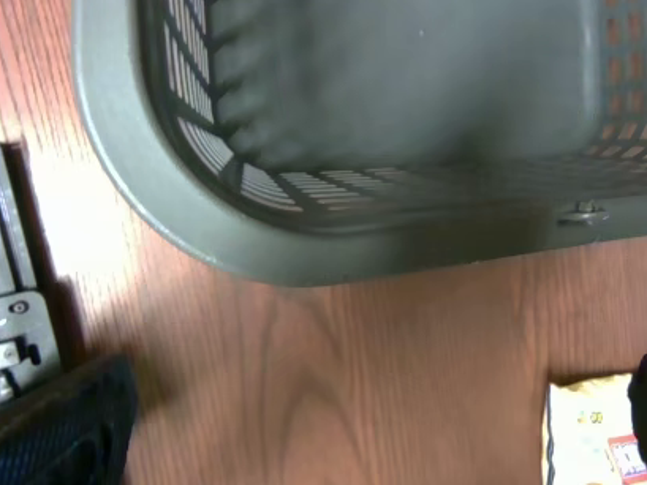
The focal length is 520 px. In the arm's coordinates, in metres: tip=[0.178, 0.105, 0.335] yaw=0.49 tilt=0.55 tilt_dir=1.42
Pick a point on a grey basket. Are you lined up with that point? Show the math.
Grey basket: at (397, 93)
Going straight down, the gripper lands at: (291, 297)
Error right in the image ≈ 0.132 m
Error up in the image ≈ 0.118 m
Image right, in the arm's axes = (cos(yaw), sin(yaw)) = (cos(0.49), sin(0.49)) = (0.882, 0.471)
Image up, in the arm's axes = (-sin(yaw), cos(yaw)) = (-0.471, 0.882)
Move = error right × image right + error up × image up = 0.132 × (0.882, 0.471) + 0.118 × (-0.471, 0.882) = (0.061, 0.166) m
New position = tip + move = (0.178, 0.105) + (0.061, 0.166) = (0.239, 0.271) m
Length of the move = √(0.061² + 0.166²) = 0.177 m
Lined up (within 0.02 m)? 0.177 ≥ 0.02, so no
